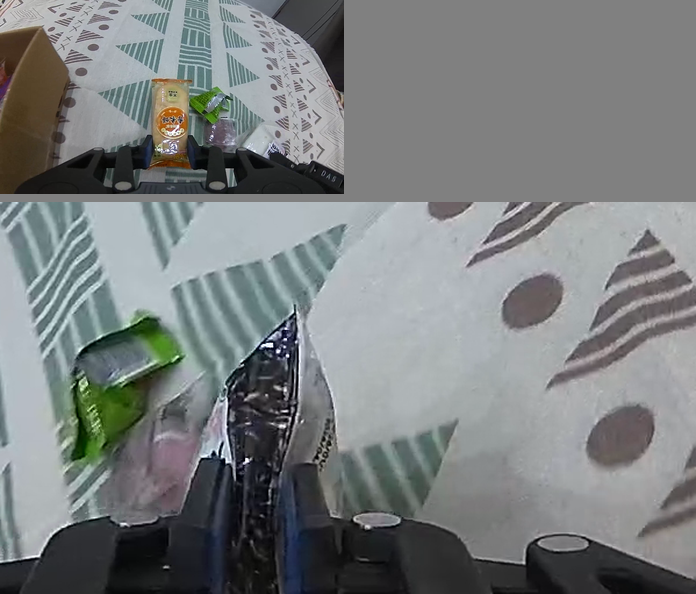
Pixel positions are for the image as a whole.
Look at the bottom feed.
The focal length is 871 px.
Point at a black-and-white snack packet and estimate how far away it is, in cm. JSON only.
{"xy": [264, 435], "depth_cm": 13.3}
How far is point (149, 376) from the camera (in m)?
0.310
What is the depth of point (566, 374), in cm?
20.7
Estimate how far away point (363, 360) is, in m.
0.253
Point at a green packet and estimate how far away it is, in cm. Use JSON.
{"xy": [116, 381], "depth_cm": 29.6}
